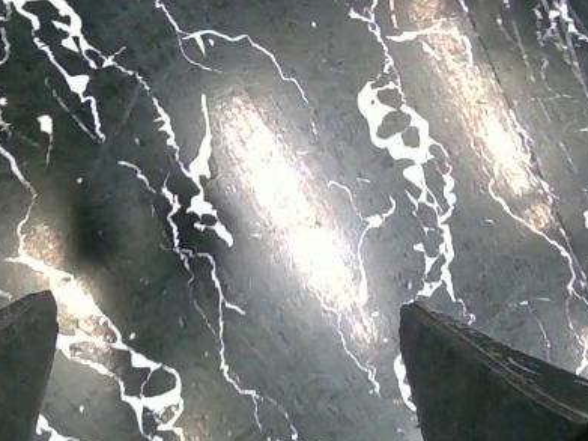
measured depth of the spot at (39, 77): 22.5 cm
the spot at (460, 426) depth from viewpoint: 11.3 cm
depth to the spot at (545, 38): 27.8 cm
the spot at (196, 407) camera range: 26.1 cm
the spot at (487, 101) camera distance: 27.5 cm
measured depth of the spot at (373, 247): 27.1 cm
the spot at (533, 307) distance to camera: 29.7 cm
distance the spot at (533, 307) to the spot at (373, 247): 9.0 cm
